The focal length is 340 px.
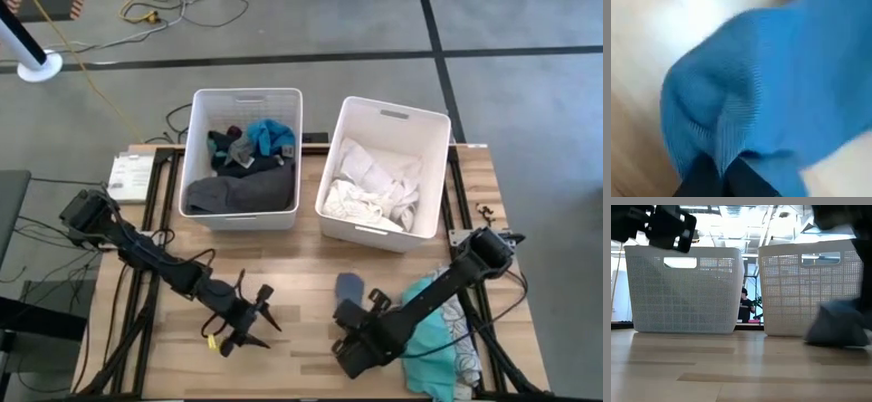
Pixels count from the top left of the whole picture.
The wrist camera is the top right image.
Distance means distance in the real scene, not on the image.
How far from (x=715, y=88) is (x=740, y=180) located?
0.118 ft

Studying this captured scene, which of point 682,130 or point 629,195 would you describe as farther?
point 629,195

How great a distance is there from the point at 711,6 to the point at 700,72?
0.195ft

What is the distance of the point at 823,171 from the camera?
172 millimetres

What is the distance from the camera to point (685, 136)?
10.7 cm

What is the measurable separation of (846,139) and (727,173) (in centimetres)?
9.8

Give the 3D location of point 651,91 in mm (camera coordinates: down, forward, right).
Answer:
(-3, 150, -41)

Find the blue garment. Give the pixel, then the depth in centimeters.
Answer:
[811, 80], 16.4 centimeters

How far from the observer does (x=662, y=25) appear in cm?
15.2

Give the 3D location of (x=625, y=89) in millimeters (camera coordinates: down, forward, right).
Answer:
(-4, 146, -53)

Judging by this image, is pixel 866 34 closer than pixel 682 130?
No

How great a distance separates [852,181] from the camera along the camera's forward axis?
17.7cm

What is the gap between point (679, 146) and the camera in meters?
0.106

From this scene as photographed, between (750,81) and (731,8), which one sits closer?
(750,81)

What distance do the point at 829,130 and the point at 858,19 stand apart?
0.054 metres

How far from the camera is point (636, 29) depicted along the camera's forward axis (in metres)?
0.149

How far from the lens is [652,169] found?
0.487 feet

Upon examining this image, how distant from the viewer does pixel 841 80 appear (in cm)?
16.9
